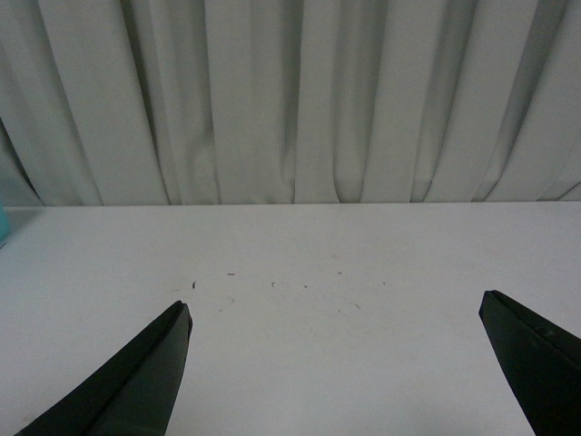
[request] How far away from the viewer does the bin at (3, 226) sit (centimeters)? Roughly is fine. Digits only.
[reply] 58
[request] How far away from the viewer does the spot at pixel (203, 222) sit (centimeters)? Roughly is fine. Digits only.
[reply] 64
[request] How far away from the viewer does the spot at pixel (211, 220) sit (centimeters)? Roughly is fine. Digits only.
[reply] 65
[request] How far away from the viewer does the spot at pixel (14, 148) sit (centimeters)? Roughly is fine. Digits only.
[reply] 61
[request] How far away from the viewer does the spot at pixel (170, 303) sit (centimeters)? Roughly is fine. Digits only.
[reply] 46
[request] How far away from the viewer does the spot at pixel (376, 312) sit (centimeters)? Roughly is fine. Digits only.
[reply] 45
